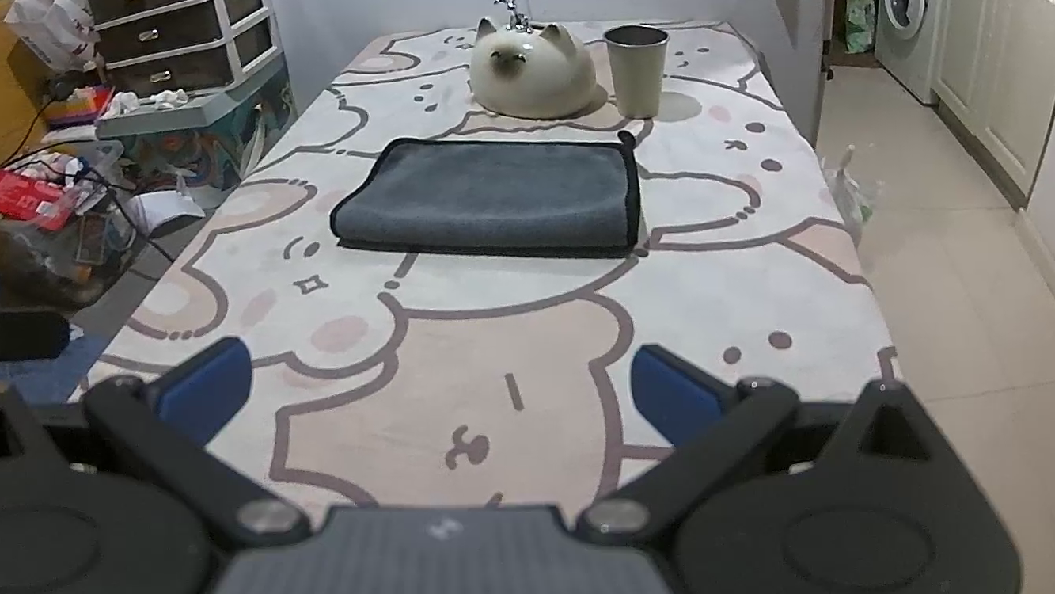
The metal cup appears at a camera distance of 65.2 cm.
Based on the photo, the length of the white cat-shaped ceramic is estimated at 16.8 cm.
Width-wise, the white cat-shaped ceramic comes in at 11.4 cm.
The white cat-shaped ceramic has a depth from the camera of 72.0 cm.
